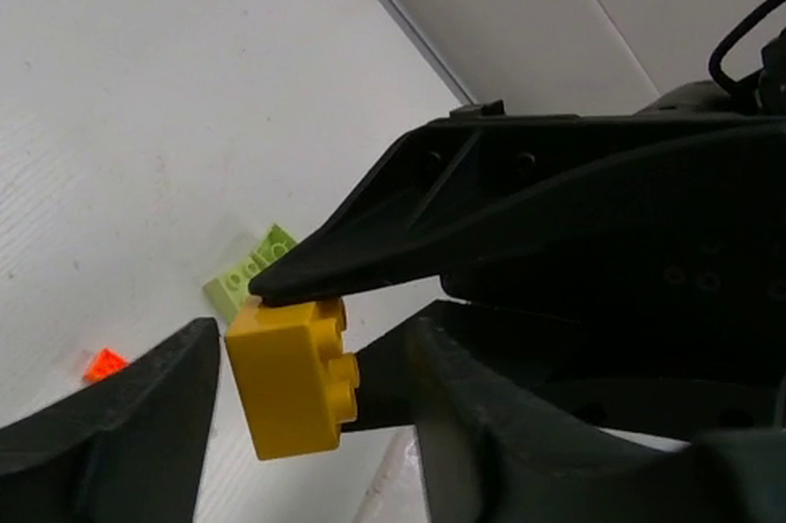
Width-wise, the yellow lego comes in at 0.029 metres.
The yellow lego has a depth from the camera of 0.142 metres.
